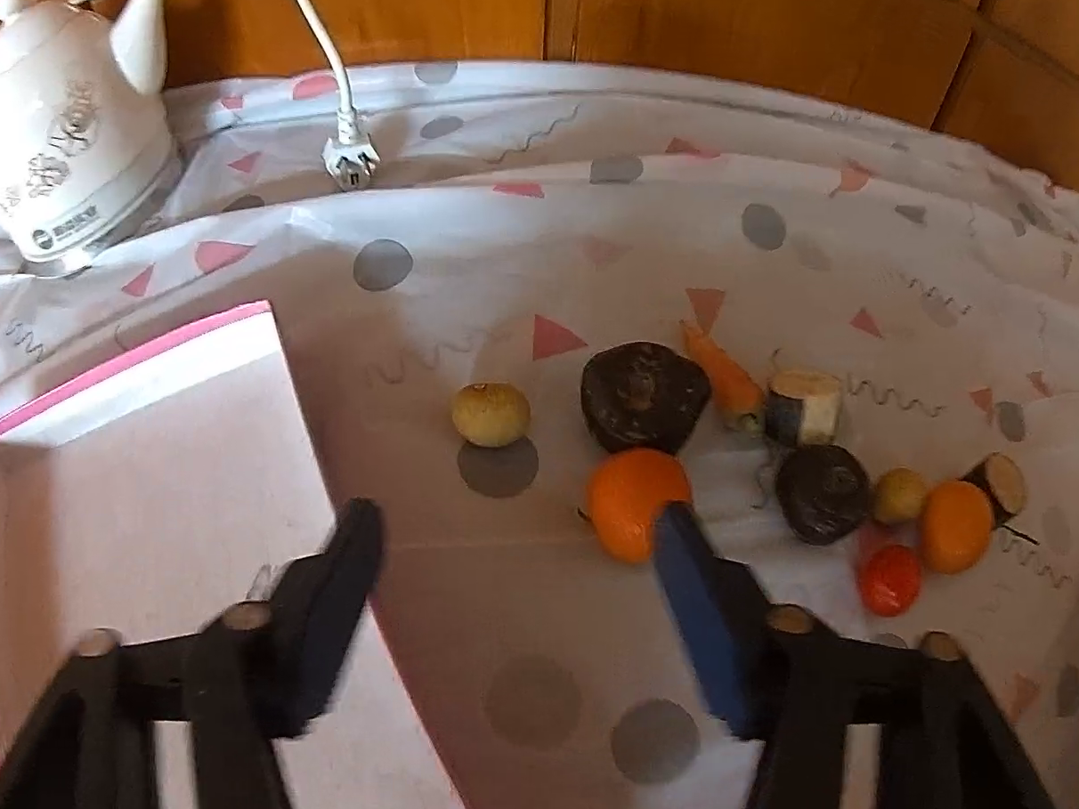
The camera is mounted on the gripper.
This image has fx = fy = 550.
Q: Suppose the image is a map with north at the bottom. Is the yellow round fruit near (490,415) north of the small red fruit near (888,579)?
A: no
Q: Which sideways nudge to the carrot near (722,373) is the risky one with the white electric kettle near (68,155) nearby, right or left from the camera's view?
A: left
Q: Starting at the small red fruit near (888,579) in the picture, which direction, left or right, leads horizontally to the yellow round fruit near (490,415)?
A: left
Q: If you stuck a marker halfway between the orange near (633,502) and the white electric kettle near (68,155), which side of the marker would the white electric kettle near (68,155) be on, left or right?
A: left
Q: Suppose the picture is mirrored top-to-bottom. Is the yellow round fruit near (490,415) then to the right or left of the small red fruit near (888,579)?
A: left
